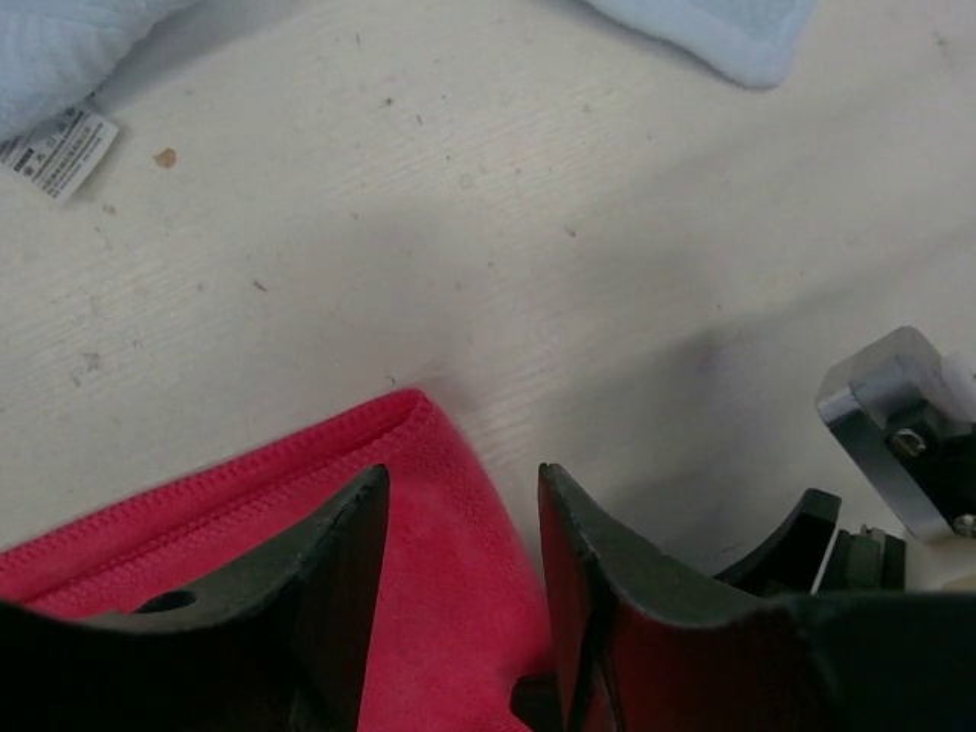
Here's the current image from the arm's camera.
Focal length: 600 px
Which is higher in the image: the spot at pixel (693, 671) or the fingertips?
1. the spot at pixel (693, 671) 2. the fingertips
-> 2
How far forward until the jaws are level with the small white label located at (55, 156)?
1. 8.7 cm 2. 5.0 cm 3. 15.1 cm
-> 1
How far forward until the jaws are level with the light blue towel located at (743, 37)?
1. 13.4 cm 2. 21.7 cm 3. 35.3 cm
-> 1
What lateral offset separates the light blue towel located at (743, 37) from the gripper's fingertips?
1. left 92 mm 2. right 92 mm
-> 2
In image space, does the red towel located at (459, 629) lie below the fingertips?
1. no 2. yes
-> 2
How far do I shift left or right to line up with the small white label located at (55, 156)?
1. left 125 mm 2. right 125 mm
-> 1
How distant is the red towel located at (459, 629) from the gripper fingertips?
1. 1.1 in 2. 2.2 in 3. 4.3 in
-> 3
